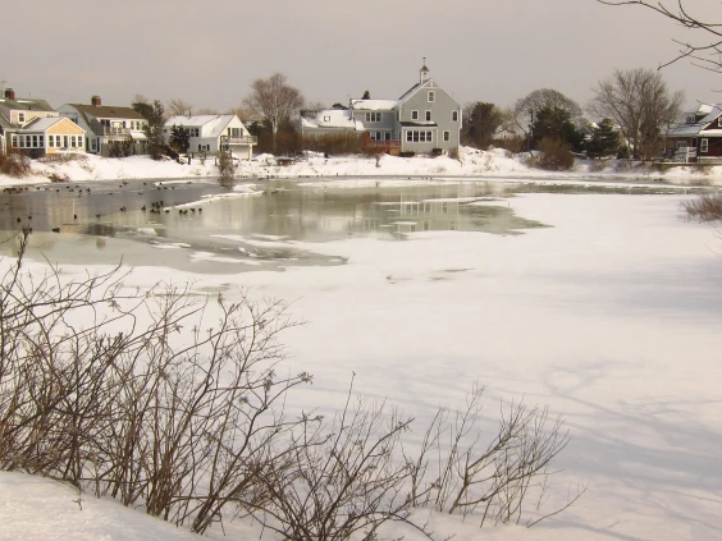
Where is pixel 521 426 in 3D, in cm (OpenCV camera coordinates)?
(146, 142, 648)

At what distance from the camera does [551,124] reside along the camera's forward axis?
8024cm

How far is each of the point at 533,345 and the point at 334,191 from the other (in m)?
34.2

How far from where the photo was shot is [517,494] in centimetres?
576

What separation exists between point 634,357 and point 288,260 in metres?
9.27

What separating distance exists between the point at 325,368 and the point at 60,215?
22.8m

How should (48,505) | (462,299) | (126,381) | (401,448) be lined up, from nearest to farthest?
(48,505) → (126,381) → (401,448) → (462,299)

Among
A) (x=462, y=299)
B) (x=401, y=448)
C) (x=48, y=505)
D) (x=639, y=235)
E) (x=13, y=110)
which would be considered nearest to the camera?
(x=48, y=505)

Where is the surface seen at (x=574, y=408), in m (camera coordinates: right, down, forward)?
(2.32, 1.51, 7.82)

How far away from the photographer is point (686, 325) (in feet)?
37.1

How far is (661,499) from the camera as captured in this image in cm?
582

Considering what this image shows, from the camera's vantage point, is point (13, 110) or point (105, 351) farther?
point (13, 110)

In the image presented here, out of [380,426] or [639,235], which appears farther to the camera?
[639,235]

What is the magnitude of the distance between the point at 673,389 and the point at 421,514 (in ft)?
14.9

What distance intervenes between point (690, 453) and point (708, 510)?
117 cm

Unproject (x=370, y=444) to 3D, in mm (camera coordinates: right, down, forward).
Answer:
(86, 1609, 6523)

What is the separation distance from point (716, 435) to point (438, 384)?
294 centimetres

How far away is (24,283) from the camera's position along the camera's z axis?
12.7 m

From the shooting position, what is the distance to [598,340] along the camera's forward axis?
10.4 metres

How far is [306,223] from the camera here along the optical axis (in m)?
25.4

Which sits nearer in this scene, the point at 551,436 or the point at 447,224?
the point at 551,436

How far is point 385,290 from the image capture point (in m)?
13.7

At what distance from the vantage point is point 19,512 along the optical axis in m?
3.18
